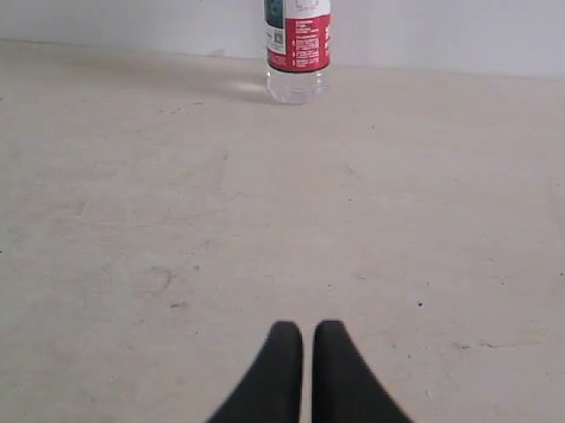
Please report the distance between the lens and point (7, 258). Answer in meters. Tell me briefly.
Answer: Along the camera's viewing axis, point (7, 258) is 0.413 meters out.
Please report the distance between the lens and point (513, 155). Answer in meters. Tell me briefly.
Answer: Along the camera's viewing axis, point (513, 155) is 0.511 meters out.
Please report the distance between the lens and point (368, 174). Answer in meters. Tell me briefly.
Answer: Along the camera's viewing axis, point (368, 174) is 0.491 meters out.
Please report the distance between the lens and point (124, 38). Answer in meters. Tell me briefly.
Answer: Along the camera's viewing axis, point (124, 38) is 0.710 meters out.
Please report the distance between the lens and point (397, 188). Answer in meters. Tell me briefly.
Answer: Along the camera's viewing axis, point (397, 188) is 0.472 meters out.
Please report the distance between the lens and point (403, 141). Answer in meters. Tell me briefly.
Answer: Along the camera's viewing axis, point (403, 141) is 0.534 meters out.
